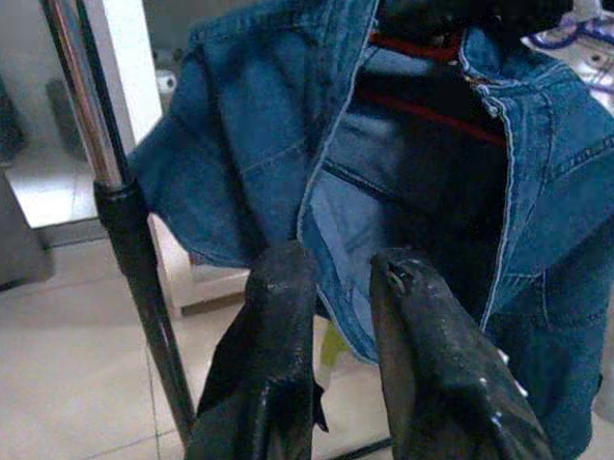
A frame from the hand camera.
**Question:** Depth reading at the surface at 474,331? Report lengths in millimetres. No need to be exact. Use a full sentence.
**Answer:** The camera is separated from the surface at 474,331 by 67 mm.

**Question:** is the surface at 275,293 behind the surface at 149,431 depth-wise
(yes/no)
**Answer:** no

**Question:** Does the surface at 260,40 or the surface at 575,146 sit farther from the camera? Use a full sentence.
**Answer:** Of the surface at 260,40 and the surface at 575,146, the one farther from the camera is the surface at 260,40.

